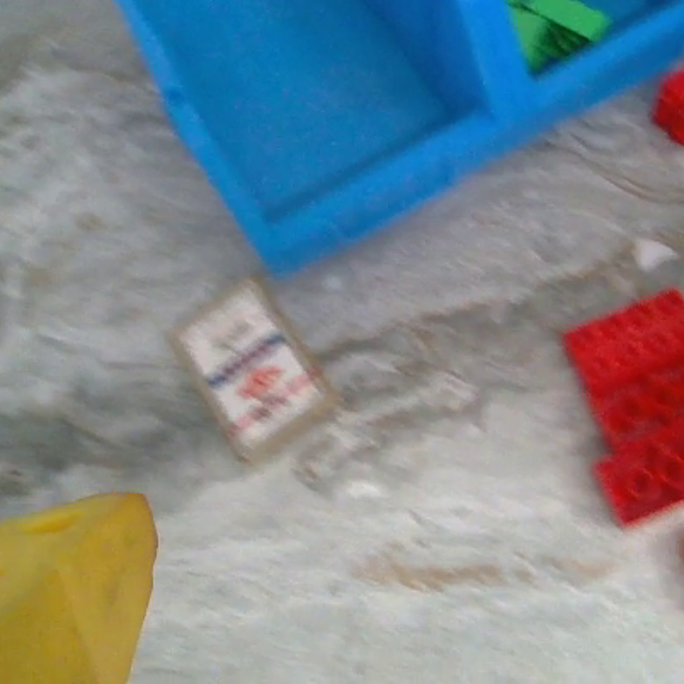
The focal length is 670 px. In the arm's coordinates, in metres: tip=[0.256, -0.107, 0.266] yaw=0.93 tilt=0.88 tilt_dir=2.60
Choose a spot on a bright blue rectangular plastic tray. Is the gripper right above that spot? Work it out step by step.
Bright blue rectangular plastic tray: at (327, 41)
Going straight down, the gripper lands at: (480, 567)
Error right in the image ≈ -0.086 m
Error up in the image ≈ 0.325 m
Image right, in the arm's axes = (cos(yaw), sin(yaw)) = (cos(0.93), sin(0.93)) = (0.598, 0.802)
Image up, in the arm's axes = (-sin(yaw), cos(yaw)) = (-0.802, 0.598)
Move = error right × image right + error up × image up = -0.086 × (0.598, 0.802) + 0.325 × (-0.802, 0.598) = (-0.312, 0.125) m
Target = tip + move = (0.256, -0.107) + (-0.312, 0.125) = (-0.056, 0.018) m
Length of the move = √((-0.312)² + 0.125²) = 0.336 m
Lined up (within 0.02 m)? 0.336 ≥ 0.02, so no
